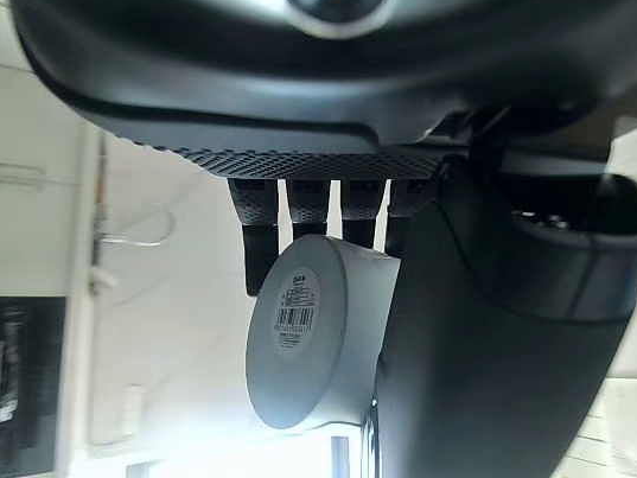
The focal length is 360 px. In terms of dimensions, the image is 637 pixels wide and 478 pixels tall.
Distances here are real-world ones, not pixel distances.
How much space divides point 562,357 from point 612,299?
0.01m

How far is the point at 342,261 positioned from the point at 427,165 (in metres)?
0.03

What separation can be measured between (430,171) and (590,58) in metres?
0.05

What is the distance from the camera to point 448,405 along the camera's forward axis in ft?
0.21

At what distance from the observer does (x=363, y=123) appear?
62mm

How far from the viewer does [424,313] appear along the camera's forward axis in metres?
0.07

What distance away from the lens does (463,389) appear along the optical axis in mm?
62

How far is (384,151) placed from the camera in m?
0.08

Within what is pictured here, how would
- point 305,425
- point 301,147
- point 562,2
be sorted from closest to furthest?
point 562,2
point 301,147
point 305,425

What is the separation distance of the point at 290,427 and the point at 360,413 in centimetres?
1.9

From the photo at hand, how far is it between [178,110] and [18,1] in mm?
23

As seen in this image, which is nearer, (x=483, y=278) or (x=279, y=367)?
(x=483, y=278)

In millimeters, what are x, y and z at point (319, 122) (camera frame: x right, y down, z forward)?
(0, -20, 61)

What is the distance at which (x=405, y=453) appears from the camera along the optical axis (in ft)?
0.22

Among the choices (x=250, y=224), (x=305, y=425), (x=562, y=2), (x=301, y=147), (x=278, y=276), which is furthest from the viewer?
(x=250, y=224)

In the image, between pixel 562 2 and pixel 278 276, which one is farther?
pixel 278 276

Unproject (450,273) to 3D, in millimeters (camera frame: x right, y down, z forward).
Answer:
(23, 6, 61)

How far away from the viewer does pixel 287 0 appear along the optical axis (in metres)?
0.05

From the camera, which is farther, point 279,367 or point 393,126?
point 279,367

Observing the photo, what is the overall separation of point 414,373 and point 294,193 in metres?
0.10

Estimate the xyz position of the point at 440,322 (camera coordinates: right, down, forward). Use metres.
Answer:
(0.022, 0.015, 0.062)

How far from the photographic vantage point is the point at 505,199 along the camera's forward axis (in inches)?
2.18

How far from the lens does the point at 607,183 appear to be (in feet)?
0.19
